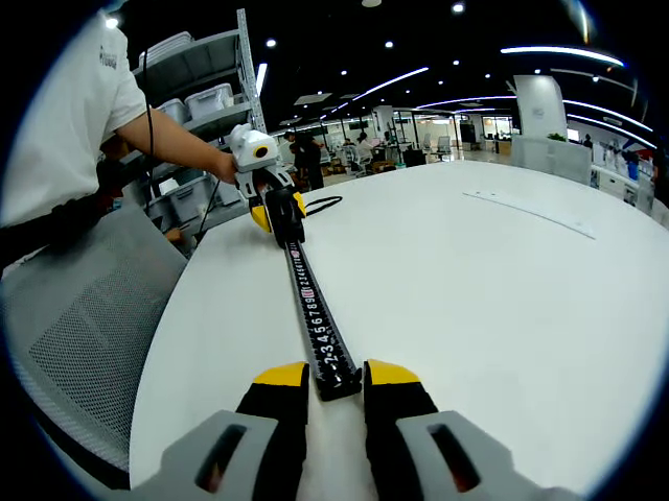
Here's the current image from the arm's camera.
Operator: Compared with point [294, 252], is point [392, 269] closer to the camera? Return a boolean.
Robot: true
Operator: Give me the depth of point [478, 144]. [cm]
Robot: 485.2 centimeters
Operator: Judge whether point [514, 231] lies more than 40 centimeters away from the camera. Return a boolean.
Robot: false
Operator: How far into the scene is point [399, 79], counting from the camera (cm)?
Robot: 384.7 centimeters
